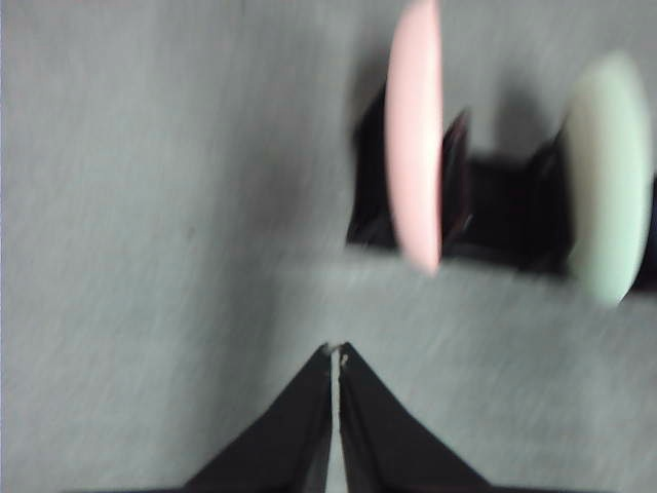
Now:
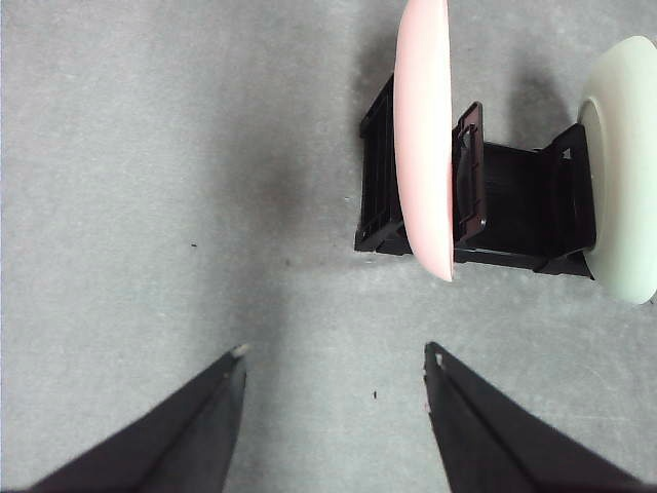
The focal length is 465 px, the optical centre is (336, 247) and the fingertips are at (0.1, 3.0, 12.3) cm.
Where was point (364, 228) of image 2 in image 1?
[356, 223]
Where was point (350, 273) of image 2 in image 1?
[341, 264]
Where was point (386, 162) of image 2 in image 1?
[377, 164]
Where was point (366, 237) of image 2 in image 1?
[358, 231]
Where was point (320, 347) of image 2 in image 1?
[311, 333]
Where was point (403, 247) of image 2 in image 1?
[393, 242]
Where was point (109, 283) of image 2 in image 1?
[107, 265]
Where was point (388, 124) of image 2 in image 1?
[380, 126]
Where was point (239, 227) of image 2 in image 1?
[236, 218]
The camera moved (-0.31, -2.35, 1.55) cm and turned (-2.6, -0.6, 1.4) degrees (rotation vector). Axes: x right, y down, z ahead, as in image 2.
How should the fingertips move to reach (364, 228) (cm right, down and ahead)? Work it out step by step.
Same point in image 1: (356, 223)
Lens distortion: small
With the camera's turn undone = (356, 223) rotated by (2.6, 0.6, -1.4) degrees = (360, 201)
Shift in y = 201 - 228 = -27 px
Pixels from centre = 201 - 247 = -46 px
Depth = (focal length · move down - pixels from centre · move ahead) / shift = (465 · (-2.35) - (-46) · 1.55) / (-27) = (-1092.75 - (-71.3)) / (-27) = -1021.45 / (-27) = 37.8 cm
Right of the camera = (x - centre x) · depth / focal length = (364 - 336) · 37.8 / 465 = 2.3 cm
Down from the camera = (y - centre y) · depth / focal length = (228 - 247) · 37.8 / 465 = -1.5 cm
From the fingertips = (right, down, depth) - fingertips = (2.3, -1.5, 37.8) - (0.1, 3.0, 12.3) = (2.2, -4.5, 25.5) cm
Between the fingers? no
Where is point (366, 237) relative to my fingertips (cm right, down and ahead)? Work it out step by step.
Same point in image 1: (358, 231)
Lens distortion: small
With the camera's turn undone = (358, 231) rotated by (2.6, 0.6, -1.4) degrees = (362, 209)
Shift in y = 209 - 237 = -28 px
Pixels from centre = 209 - 247 = -38 px
Depth = (focal length · move down - pixels from centre · move ahead) / shift = (465 · (-2.35) - (-38) · 1.55) / (-28) = (-1092.75 - (-58.9)) / (-28) = -1033.85 / (-28) = 36.9 cm
Right of the camera = (x - centre x) · depth / focal length = (366 - 336) · 36.9 / 465 = 2.4 cm
Down from the camera = (y - centre y) · depth / focal length = (237 - 247) · 36.9 / 465 = -0.8 cm
From the fingertips = (right, down, depth) - fingertips = (2.4, -0.8, 36.9) - (0.1, 3.0, 12.3) = (2.3, -3.8, 24.6) cm
Between the fingers? no
